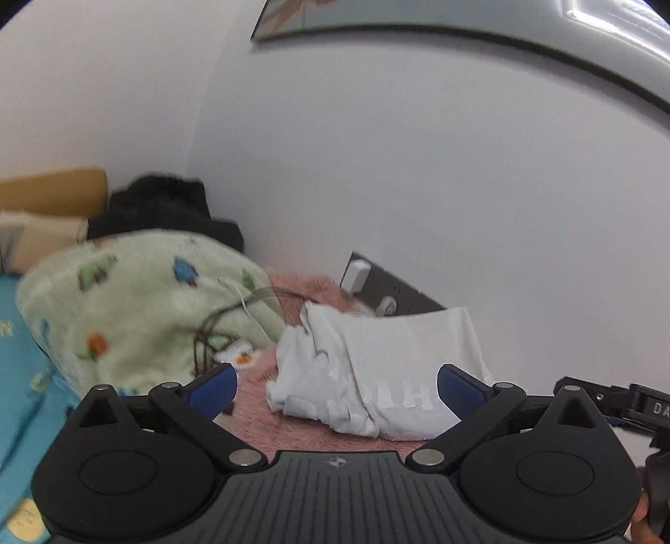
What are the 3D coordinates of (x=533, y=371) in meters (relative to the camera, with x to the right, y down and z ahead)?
(0.307, 0.128, 0.411)

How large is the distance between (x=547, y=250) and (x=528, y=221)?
5.3 centimetres

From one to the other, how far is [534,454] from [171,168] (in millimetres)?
1396

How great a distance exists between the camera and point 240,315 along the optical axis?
19.46 inches

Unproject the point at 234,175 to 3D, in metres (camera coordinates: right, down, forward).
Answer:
(-0.330, -0.362, 0.893)

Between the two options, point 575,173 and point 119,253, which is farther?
point 119,253

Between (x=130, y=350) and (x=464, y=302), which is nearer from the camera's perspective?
(x=130, y=350)

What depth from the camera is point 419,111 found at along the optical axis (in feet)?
1.597

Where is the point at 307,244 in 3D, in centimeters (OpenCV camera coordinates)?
(-7.2, -10.6, 71.2)

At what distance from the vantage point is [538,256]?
0.395 meters

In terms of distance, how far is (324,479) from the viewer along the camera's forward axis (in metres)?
0.053

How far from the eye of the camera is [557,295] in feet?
1.244

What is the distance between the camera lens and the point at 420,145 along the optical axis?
1.640 feet

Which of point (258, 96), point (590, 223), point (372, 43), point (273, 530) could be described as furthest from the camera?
point (258, 96)

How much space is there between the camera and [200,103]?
1032 millimetres

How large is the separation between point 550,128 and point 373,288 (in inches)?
17.04

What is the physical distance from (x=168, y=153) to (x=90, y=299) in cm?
96.2

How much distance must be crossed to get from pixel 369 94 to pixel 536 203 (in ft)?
1.293

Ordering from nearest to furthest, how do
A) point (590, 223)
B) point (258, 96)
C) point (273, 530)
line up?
1. point (273, 530)
2. point (590, 223)
3. point (258, 96)

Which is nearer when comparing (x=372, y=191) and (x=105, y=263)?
(x=105, y=263)

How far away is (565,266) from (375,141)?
41.3 cm

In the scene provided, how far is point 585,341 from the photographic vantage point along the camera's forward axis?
0.350 metres

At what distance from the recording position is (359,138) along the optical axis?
58.1cm
